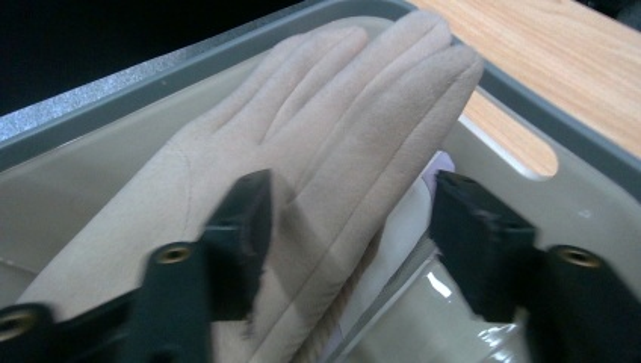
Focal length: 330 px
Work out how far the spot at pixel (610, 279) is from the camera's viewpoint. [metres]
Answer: 0.061 m from the camera.
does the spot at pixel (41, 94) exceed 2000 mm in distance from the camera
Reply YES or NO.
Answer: NO
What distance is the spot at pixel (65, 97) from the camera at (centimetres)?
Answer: Estimated at 107.6 cm.
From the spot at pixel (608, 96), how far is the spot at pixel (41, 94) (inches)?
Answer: It's about 54.4 in.
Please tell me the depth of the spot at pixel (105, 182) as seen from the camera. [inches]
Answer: Somewhere near 6.8 in.
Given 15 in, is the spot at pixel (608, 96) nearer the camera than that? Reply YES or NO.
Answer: YES
